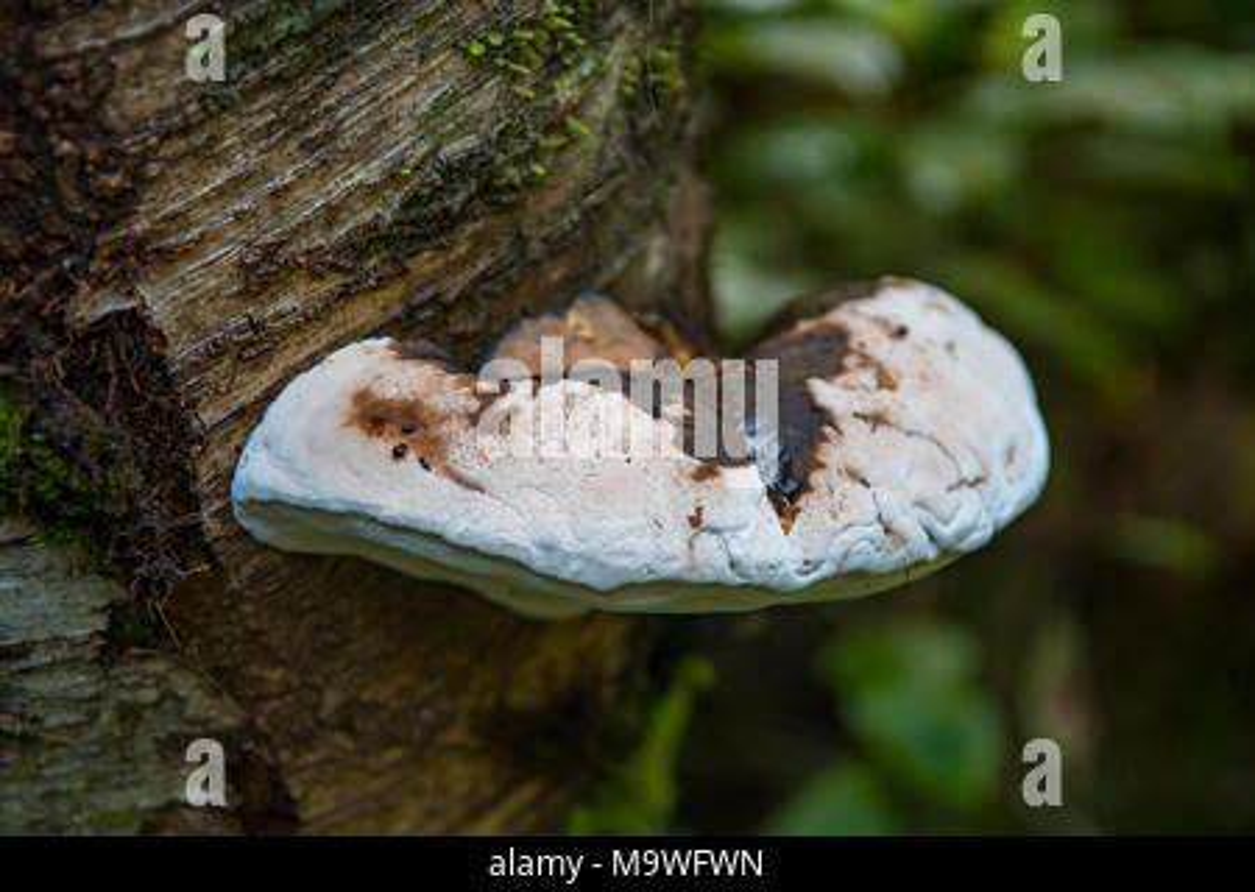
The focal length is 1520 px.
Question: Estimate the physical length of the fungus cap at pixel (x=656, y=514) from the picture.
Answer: 6.1 in.

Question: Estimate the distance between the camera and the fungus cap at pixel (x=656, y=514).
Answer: 11.0 in.

